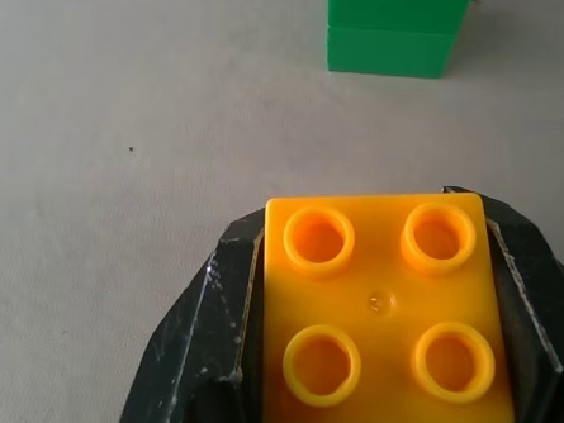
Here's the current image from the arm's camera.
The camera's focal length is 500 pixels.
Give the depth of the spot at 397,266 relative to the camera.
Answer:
I'd say 7.0 cm.
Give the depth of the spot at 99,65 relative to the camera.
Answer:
I'd say 14.1 cm.
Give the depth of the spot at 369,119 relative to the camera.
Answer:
I'd say 12.8 cm.
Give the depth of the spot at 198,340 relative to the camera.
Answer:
I'd say 6.7 cm.
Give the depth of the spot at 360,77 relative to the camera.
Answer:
I'd say 13.2 cm.
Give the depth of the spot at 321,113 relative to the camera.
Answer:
I'd say 13.0 cm.
